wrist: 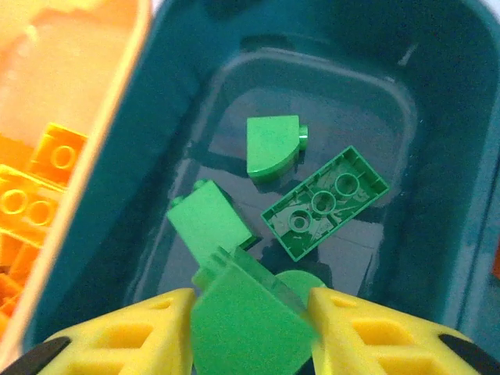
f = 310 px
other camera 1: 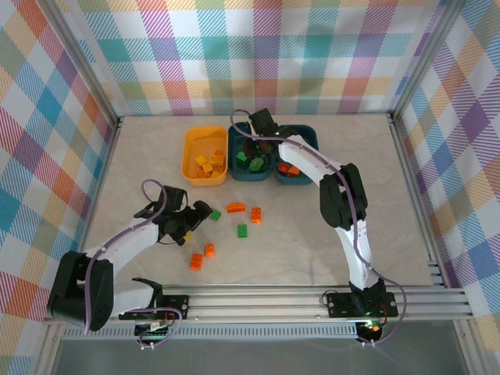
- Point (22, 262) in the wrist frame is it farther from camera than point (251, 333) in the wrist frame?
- Yes
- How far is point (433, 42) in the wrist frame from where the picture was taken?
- 15.0 cm
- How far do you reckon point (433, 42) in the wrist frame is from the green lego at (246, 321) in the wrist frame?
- 15.8 cm
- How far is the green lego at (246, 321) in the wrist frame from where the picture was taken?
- 7.6 cm
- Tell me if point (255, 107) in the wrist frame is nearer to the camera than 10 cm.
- No
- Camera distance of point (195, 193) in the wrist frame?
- 16.6 cm
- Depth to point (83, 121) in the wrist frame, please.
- 22.1 cm
